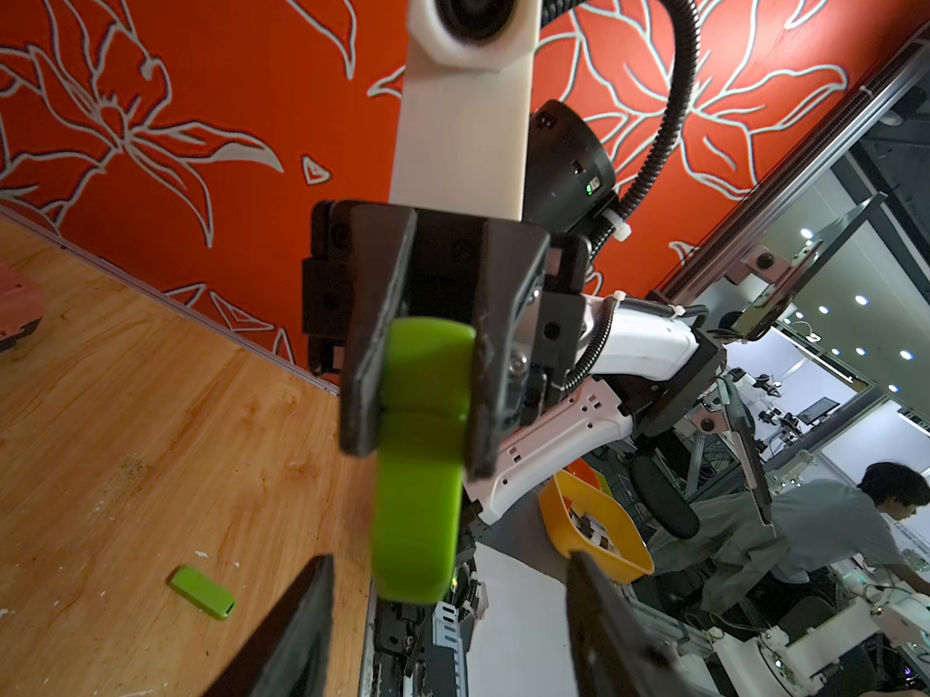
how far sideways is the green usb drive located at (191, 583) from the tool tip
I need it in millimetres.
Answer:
230 millimetres left
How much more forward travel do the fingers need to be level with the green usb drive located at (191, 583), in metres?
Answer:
0.169 metres
